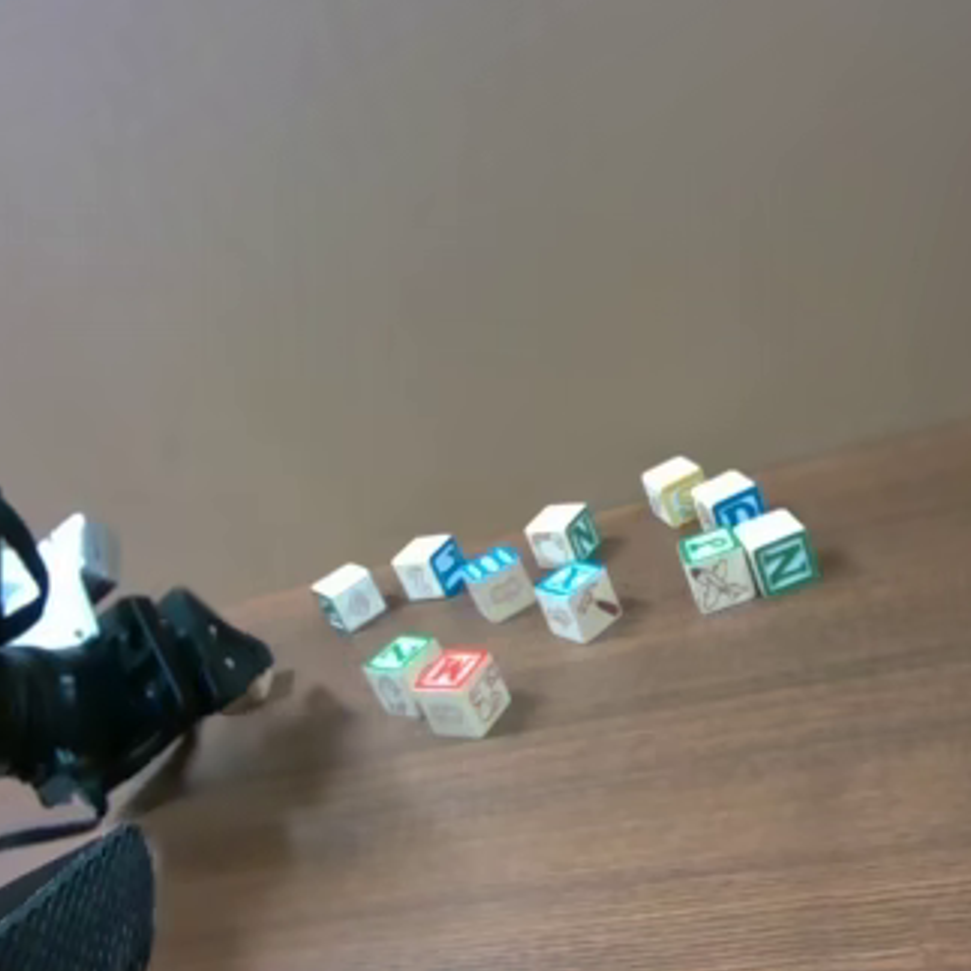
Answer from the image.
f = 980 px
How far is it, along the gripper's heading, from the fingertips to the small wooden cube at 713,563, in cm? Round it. 36 cm
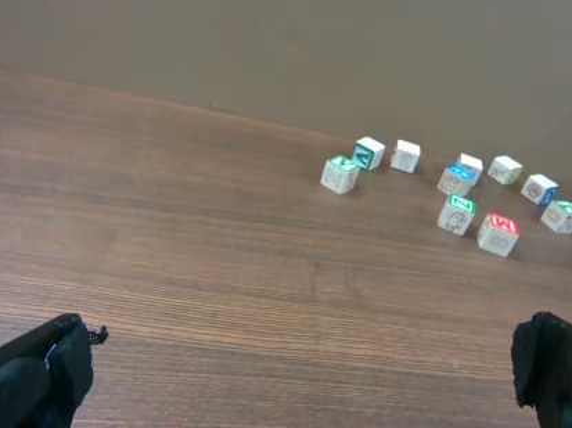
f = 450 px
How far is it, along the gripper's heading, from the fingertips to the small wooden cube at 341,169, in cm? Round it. 38 cm
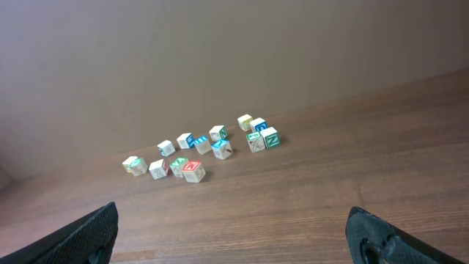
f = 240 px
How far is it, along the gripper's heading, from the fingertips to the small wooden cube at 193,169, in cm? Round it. 31 cm
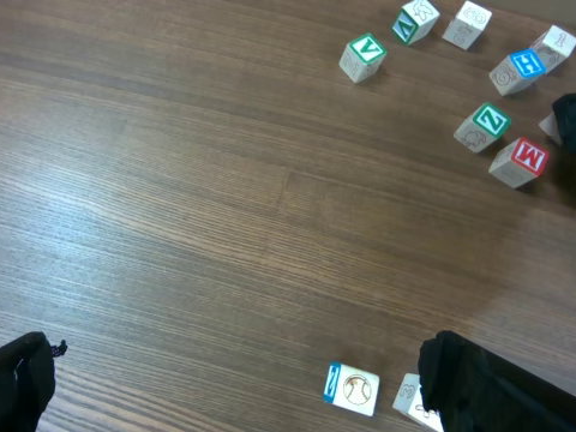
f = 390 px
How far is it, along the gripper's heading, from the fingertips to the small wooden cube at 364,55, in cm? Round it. 34 cm
